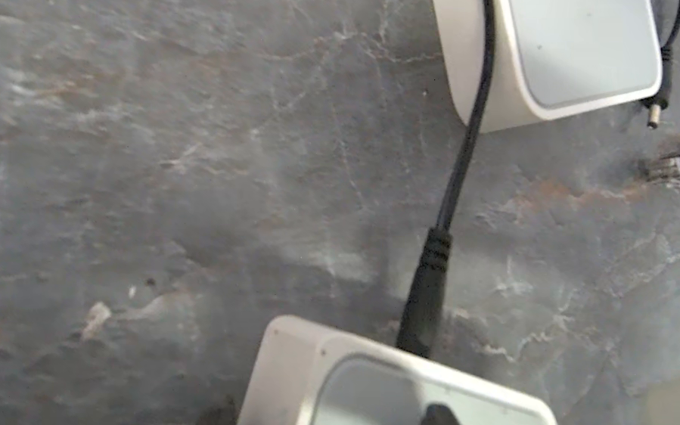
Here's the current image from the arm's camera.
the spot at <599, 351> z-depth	17.3 cm
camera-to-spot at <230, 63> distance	10.7 cm
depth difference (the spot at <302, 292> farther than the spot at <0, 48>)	3.1 cm
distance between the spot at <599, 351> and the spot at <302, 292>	11.0 cm
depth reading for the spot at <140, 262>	9.7 cm
